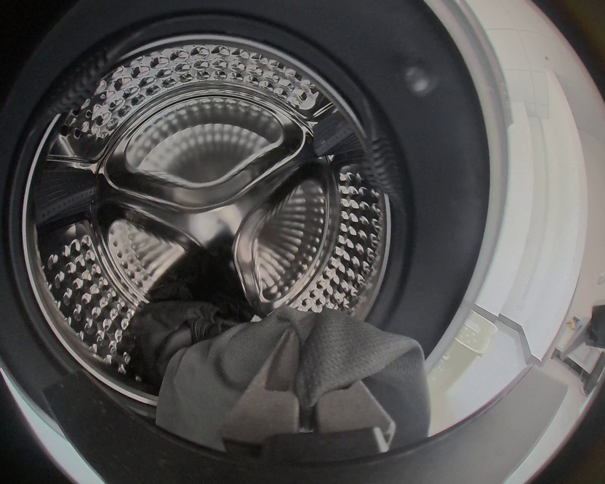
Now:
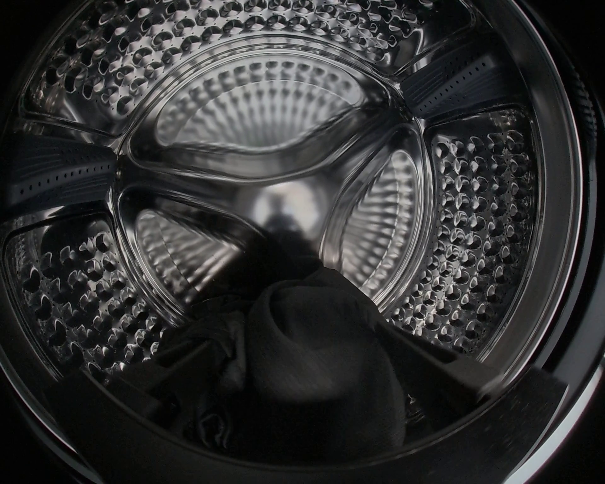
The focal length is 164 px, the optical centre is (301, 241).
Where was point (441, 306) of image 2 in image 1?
[333, 296]
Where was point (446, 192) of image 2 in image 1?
[345, 208]
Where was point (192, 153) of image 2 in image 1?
[151, 181]
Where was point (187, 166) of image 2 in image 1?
[147, 191]
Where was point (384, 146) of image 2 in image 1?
[293, 176]
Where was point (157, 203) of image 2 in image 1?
[125, 214]
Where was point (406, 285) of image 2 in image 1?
[311, 279]
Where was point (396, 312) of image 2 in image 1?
[304, 299]
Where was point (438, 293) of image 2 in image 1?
[332, 286]
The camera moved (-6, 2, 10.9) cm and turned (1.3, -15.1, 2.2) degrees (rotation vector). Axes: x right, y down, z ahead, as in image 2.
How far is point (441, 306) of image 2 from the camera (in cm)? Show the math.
Match in image 1: (333, 296)
Lens distortion: too large to triangulate
Depth: about 19.5 cm
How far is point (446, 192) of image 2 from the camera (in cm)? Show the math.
Match in image 1: (345, 208)
Lens distortion: too large to triangulate
Depth: about 20.8 cm
